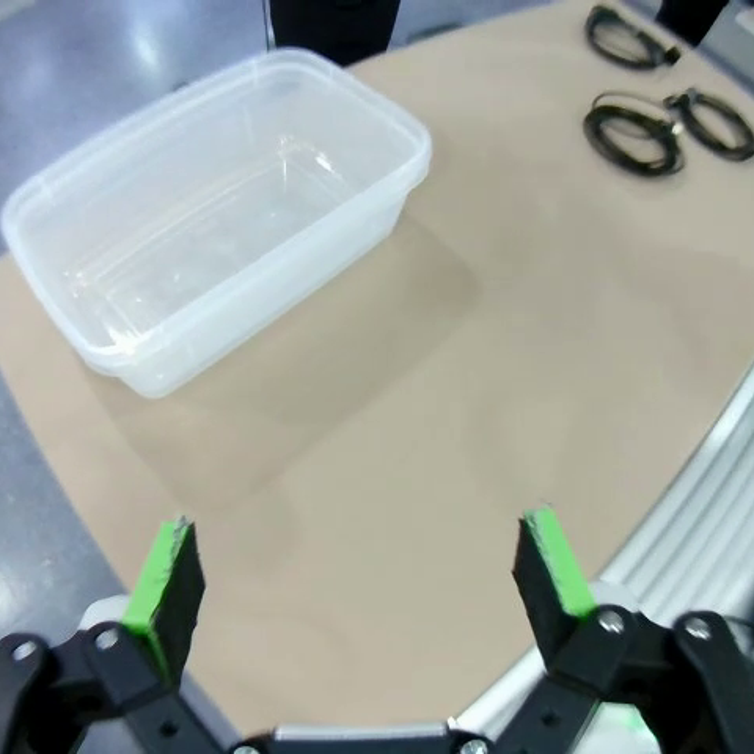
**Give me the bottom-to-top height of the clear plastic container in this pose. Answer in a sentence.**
In this pose, the height of the clear plastic container is 11.5 cm.

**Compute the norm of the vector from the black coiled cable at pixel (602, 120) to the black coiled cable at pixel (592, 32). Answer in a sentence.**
In the real scene, the black coiled cable at pixel (602, 120) and the black coiled cable at pixel (592, 32) are separated by 24.2 cm, point to point.

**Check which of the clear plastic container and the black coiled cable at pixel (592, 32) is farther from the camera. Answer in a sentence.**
Ranking the clear plastic container and the black coiled cable at pixel (592, 32) by depth, the farther comes out as the black coiled cable.

